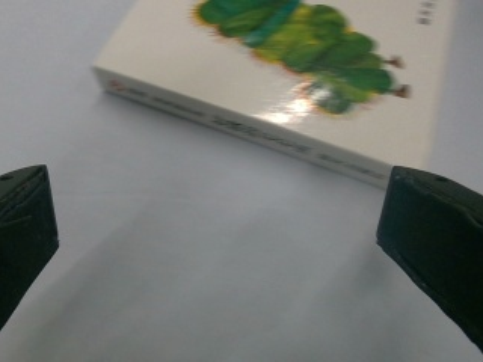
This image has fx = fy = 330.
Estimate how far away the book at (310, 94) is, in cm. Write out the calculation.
Actual size ~ 13.0 cm
Edges: (113, 94), (438, 94)
Size in the image = 438 - 113 = 325 px
Depth = focal length * actual size / size in the image = 330 * 13.0 / 325 = 13.2 cm
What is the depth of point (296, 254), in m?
0.12
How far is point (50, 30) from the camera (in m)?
0.16
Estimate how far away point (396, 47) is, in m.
0.13
